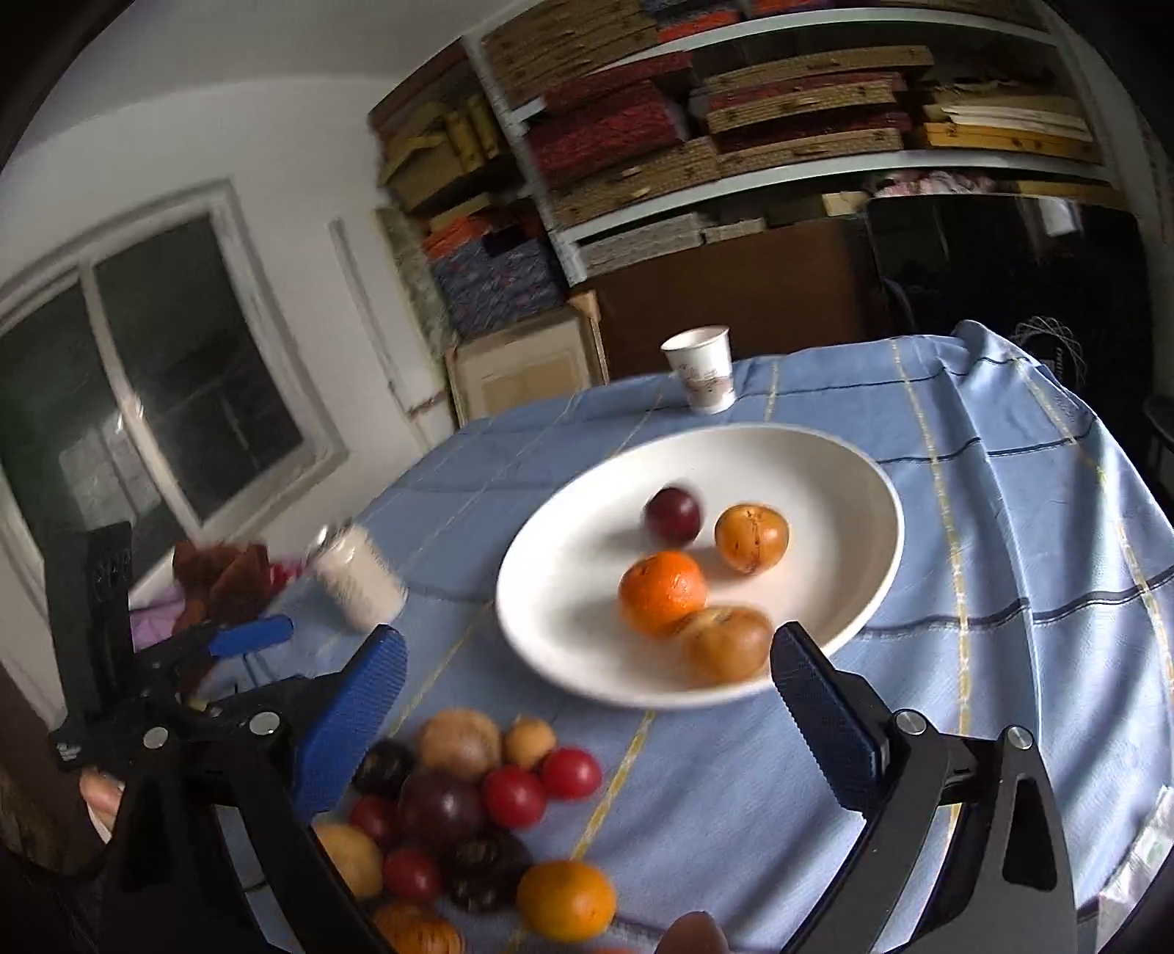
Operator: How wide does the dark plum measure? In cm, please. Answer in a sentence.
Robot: That'd be about 3.9 centimeters.
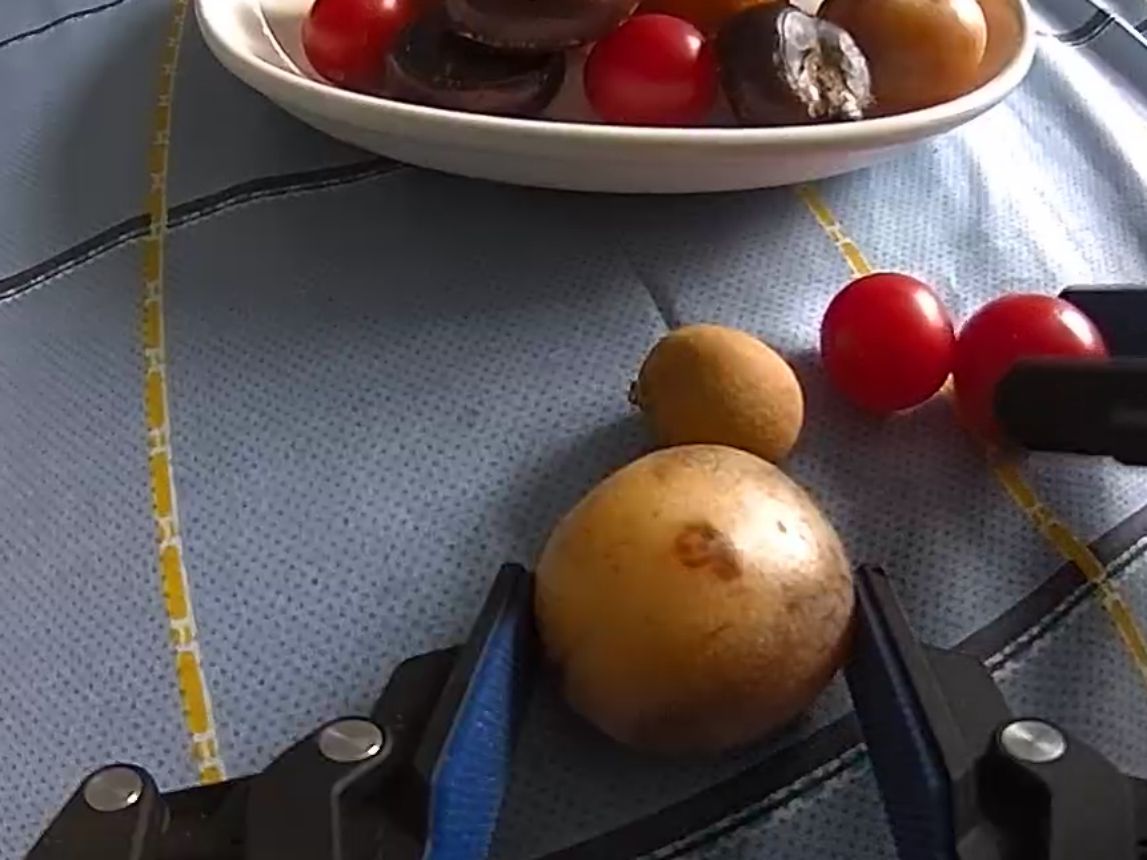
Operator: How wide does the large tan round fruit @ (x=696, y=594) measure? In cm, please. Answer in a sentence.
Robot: That'd be about 4.2 centimeters.
